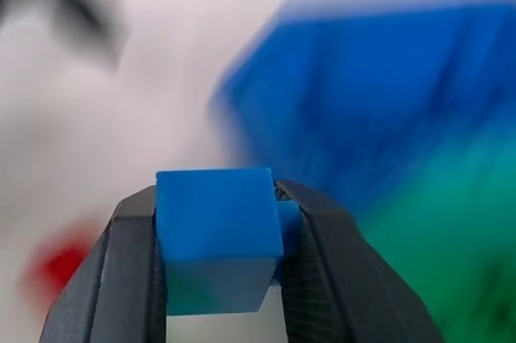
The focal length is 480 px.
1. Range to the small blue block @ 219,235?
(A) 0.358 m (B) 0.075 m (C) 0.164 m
(B)
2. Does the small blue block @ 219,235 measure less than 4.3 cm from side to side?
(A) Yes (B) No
(A)
